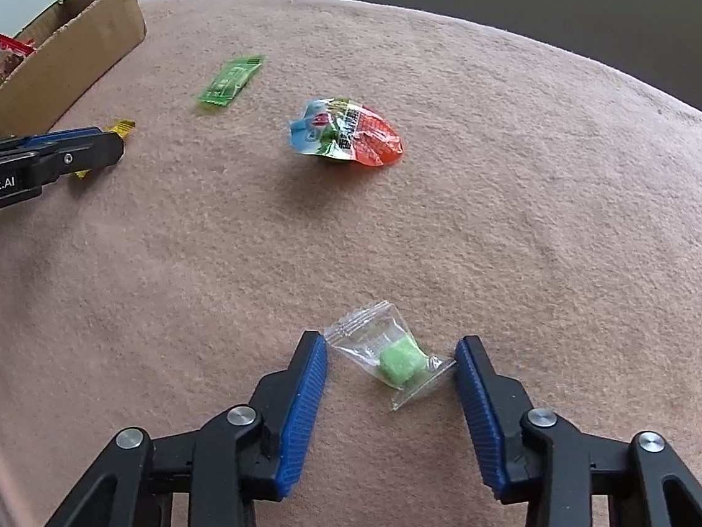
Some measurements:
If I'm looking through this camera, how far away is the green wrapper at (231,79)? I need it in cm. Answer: 19.6 cm.
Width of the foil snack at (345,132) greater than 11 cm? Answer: No.
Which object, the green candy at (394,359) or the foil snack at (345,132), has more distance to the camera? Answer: The foil snack.
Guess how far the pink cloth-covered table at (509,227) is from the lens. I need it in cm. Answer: 14.7 cm.
